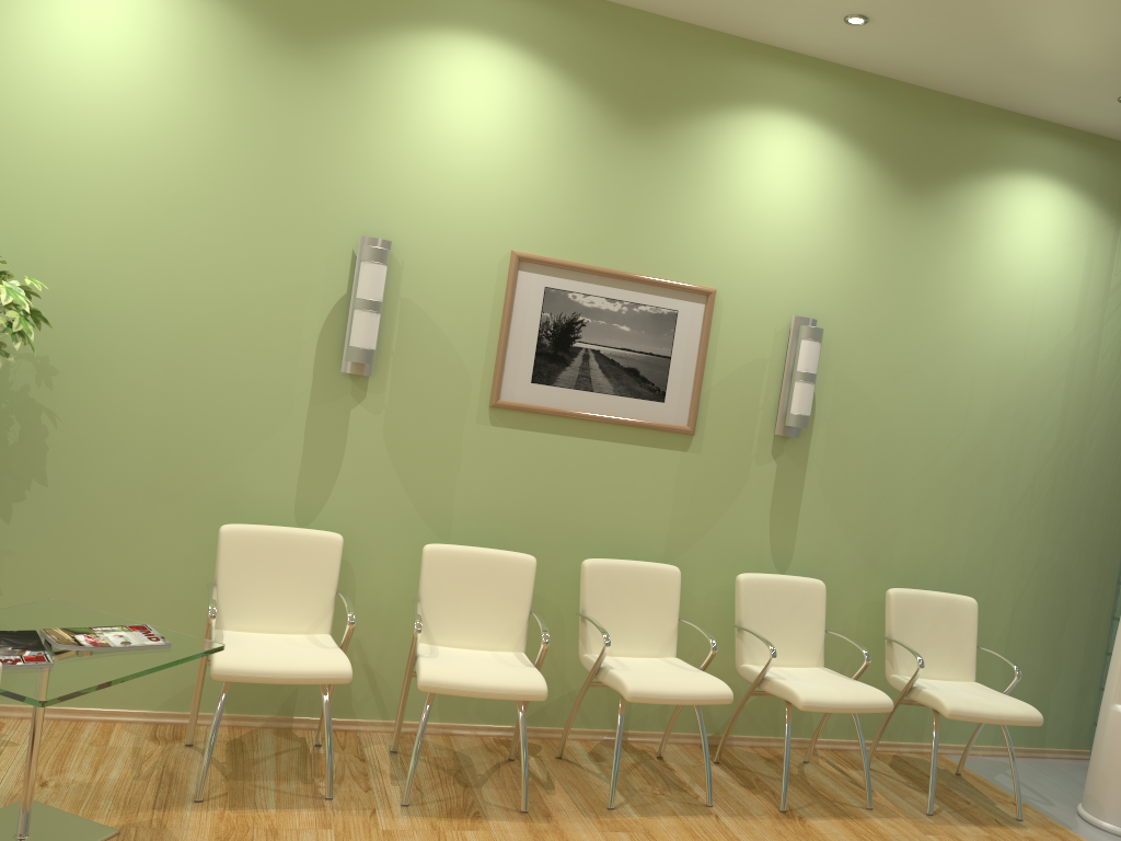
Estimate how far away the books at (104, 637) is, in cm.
303.9
